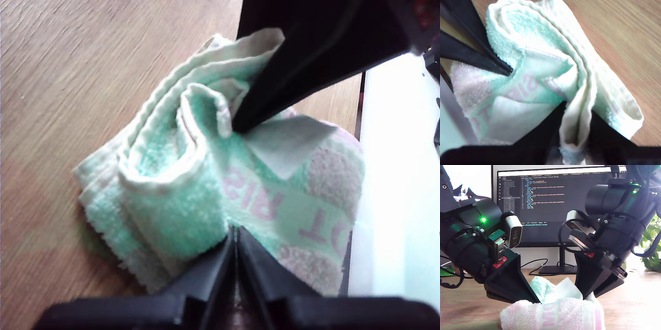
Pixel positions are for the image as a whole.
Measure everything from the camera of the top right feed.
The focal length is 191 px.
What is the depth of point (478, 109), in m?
0.141
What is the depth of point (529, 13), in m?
0.120
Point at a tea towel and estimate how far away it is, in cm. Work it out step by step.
Location: (554, 45)
Endpoints: (474, 132), (593, 47)
Span in the image = √((593 - 474)² + (132 - 47)²) = 146 px
Physical span ≈ 10.3 cm
Distance = focal length × physical span / span in the image = 191 × 10.3 / 146 = 13.5 cm
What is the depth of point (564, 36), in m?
0.123
